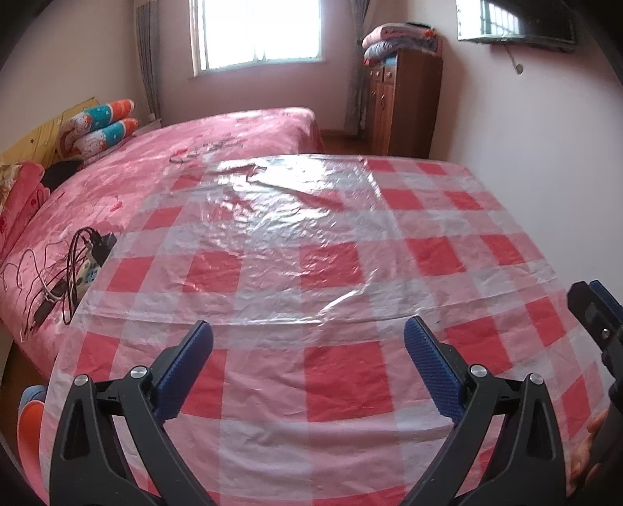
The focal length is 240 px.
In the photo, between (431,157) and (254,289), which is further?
(431,157)

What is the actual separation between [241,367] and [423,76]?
64.78 inches

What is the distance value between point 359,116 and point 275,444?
102.36 inches

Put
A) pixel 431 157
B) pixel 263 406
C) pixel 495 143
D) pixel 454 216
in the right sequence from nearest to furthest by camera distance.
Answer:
pixel 263 406 < pixel 454 216 < pixel 495 143 < pixel 431 157

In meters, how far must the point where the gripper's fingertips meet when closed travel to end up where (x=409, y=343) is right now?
0.057

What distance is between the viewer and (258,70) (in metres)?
1.910

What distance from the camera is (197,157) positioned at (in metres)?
0.731

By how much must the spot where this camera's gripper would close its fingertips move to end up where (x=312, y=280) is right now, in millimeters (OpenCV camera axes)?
(4, -12, 81)

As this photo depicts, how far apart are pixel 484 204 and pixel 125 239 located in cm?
55.3

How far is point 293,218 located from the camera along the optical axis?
280 millimetres

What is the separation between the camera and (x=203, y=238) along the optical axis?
10.25 inches

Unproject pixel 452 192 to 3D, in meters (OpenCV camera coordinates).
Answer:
(0.233, -0.099, 0.326)

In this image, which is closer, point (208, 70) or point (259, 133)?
point (259, 133)

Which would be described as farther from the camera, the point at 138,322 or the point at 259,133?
the point at 259,133

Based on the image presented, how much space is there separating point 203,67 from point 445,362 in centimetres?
310.5

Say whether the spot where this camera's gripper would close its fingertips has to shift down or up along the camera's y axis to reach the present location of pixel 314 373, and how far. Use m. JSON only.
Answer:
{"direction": "down", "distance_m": 0.047}

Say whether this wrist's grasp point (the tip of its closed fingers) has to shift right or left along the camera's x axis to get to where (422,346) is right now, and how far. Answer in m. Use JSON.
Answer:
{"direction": "right", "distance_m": 0.050}

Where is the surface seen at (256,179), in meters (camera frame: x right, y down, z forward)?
(-0.083, -0.119, 0.360)

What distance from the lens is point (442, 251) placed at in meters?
0.232

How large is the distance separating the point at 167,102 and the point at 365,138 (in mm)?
2343

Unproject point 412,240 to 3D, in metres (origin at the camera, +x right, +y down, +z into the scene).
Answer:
(0.115, -0.015, 0.245)

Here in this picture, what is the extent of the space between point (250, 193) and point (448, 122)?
136.0cm

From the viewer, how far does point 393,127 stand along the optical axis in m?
1.306

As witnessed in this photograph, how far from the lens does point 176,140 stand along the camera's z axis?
3.353 ft

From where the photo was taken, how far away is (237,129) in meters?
1.000

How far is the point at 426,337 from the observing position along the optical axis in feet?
0.292

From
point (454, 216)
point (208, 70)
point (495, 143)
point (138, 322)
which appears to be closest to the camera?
point (138, 322)
